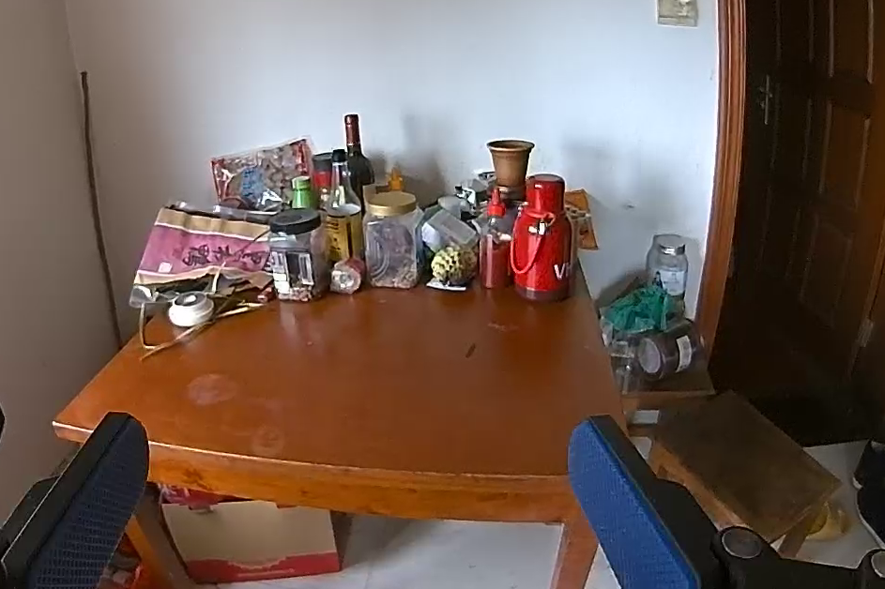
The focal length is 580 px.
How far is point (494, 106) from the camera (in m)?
1.14
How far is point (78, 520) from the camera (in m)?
0.08
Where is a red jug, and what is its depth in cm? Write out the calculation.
Pixel: (545, 235)
Edge pixels: (542, 174), (542, 300)
Size in pixels = 300 − 174 = 126 px
Physical size ≈ 20.4 cm
Distance from the camera = focal length × physical size ÷ size in pixels = 580 × 20.4 ÷ 126 = 93.9 cm
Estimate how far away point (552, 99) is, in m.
1.11
